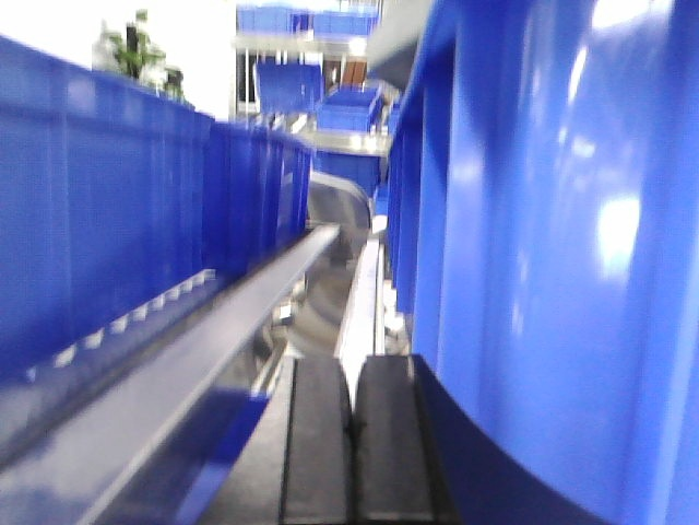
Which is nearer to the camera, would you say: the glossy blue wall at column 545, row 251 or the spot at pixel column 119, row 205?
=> The nearer one is the glossy blue wall at column 545, row 251.
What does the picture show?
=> A dark gripper points down a narrow gap between shiny blue plastic bins, with more blue bins on shelves in the background.
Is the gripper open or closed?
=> The gripper looks closed, with its two dark fingers side by side.
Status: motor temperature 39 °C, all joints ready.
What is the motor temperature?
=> The motor temperature is 39 °C.
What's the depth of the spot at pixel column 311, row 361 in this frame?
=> Roughly 0.104 metres.
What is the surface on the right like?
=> It is smooth and glossy, with vertical ridges and bright reflections.
